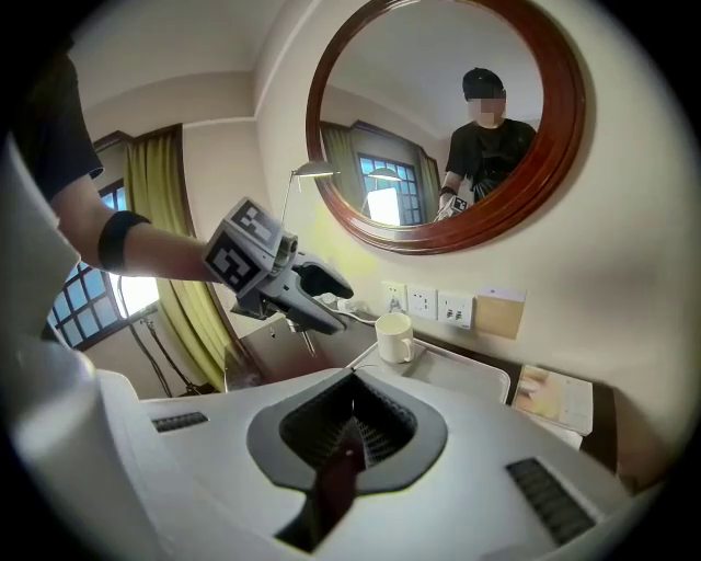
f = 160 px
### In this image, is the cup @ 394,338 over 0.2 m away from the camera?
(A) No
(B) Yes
B

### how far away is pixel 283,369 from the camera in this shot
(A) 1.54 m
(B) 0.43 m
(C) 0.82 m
B

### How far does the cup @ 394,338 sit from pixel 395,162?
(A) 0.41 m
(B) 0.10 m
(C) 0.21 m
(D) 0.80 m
A

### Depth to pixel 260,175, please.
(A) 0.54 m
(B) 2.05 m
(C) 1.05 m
C

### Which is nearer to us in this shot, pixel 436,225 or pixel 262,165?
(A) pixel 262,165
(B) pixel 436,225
B

